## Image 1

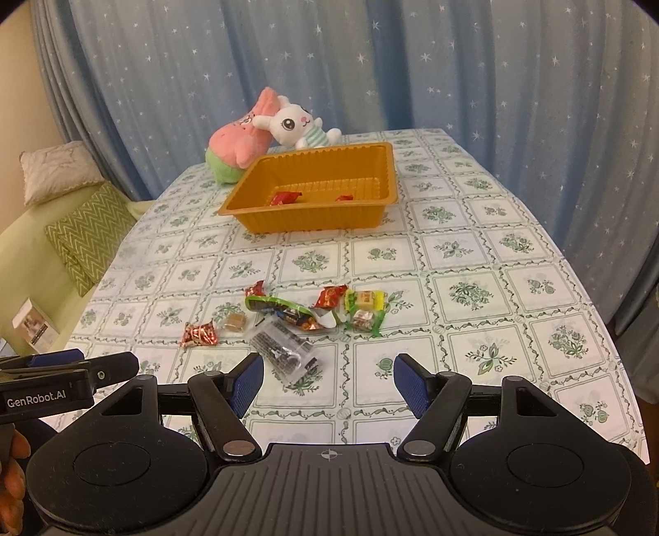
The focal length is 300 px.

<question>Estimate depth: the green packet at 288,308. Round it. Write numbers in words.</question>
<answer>thirty-three centimetres</answer>
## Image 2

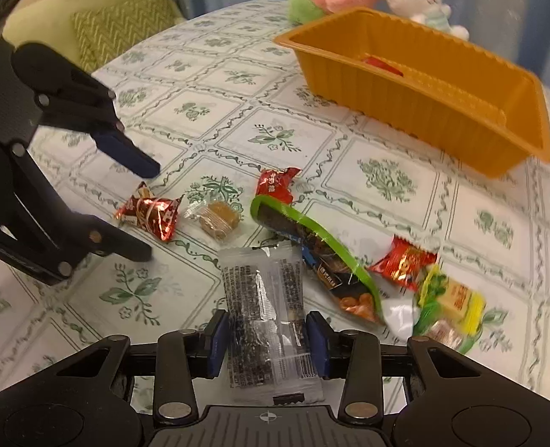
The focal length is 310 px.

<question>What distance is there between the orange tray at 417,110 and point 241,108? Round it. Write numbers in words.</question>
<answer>seventeen centimetres</answer>
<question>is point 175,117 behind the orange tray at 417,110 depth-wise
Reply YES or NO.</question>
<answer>YES</answer>
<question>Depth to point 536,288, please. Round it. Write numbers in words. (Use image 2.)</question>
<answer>seventeen centimetres</answer>
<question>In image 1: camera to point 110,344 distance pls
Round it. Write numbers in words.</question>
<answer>thirty-seven centimetres</answer>
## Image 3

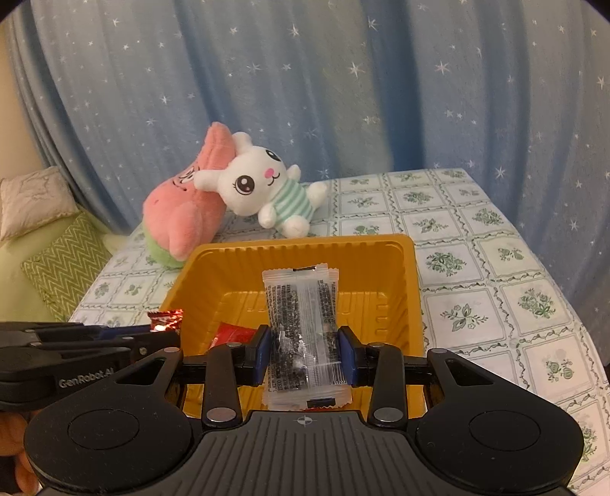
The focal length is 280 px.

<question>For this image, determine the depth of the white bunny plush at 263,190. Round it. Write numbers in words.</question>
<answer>thirty-nine centimetres</answer>
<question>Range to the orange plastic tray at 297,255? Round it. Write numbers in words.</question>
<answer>thirty-two centimetres</answer>
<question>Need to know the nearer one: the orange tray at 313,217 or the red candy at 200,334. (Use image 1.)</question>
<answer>the red candy</answer>
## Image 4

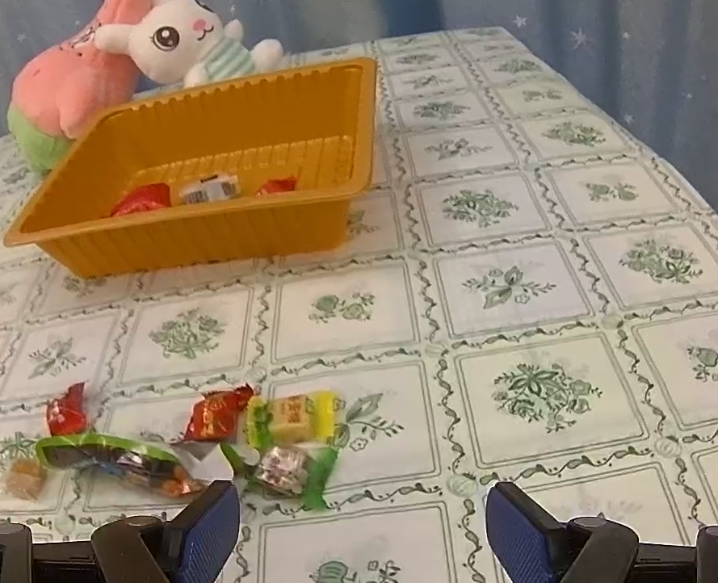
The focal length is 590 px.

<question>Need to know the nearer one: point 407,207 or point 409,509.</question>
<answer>point 409,509</answer>
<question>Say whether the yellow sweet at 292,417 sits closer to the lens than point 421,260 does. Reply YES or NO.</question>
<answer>YES</answer>
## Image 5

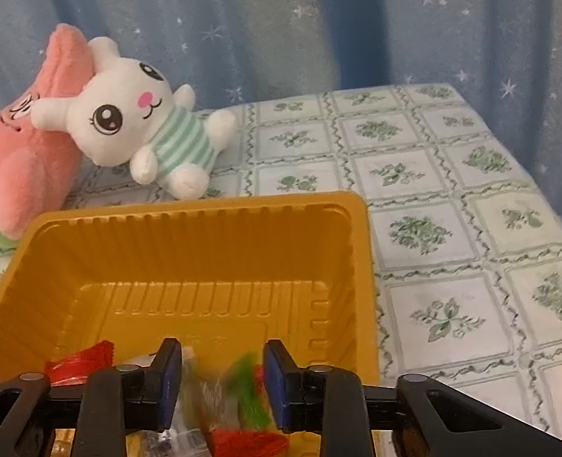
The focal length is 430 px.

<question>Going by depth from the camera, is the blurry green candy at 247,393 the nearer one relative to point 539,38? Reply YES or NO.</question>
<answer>YES</answer>
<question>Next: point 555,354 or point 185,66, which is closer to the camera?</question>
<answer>point 555,354</answer>
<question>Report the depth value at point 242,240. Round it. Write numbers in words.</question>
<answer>thirty-one centimetres</answer>
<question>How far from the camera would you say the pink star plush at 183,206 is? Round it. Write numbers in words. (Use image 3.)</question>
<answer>thirty-eight centimetres</answer>
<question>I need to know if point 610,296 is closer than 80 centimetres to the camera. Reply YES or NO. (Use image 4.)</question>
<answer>YES</answer>
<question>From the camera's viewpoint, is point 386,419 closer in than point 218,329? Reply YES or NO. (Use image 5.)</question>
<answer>YES</answer>
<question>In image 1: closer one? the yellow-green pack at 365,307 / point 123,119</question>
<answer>the yellow-green pack at 365,307</answer>
